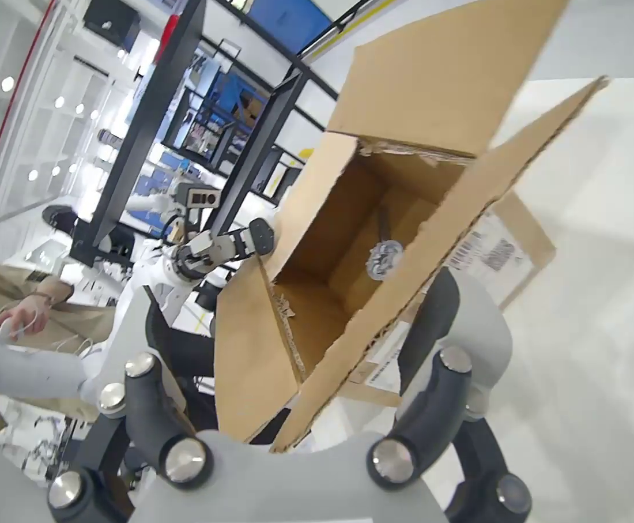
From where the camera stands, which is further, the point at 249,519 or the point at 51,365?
the point at 51,365

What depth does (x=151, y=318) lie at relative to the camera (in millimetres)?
92

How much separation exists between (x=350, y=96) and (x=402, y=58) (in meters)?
0.10

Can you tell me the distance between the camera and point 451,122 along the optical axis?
0.22 metres

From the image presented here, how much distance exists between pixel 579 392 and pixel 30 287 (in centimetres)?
109.1

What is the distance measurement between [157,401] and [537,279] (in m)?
0.33

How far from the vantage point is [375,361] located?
257 mm

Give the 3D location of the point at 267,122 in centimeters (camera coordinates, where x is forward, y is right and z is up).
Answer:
(100.8, -18.6, 50.8)

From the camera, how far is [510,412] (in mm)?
253

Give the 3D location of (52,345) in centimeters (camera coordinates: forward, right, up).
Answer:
(64.1, -65.5, -21.0)

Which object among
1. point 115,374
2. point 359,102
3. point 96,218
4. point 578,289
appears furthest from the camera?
point 96,218

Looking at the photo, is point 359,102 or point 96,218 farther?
point 96,218

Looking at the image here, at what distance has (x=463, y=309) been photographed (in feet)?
0.27

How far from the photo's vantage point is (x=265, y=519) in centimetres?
5.2

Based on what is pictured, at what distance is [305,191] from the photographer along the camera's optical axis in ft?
1.37

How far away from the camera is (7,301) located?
25.13 inches

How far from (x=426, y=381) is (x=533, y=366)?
10.11 inches

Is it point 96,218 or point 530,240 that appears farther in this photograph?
point 96,218

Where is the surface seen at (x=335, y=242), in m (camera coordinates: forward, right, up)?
(0.527, 0.031, 0.031)

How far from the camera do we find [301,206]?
0.41m

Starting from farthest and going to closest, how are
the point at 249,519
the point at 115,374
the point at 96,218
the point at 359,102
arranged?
the point at 96,218, the point at 359,102, the point at 115,374, the point at 249,519

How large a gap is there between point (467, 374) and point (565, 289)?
10.45 inches

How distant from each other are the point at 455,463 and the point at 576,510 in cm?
10.0
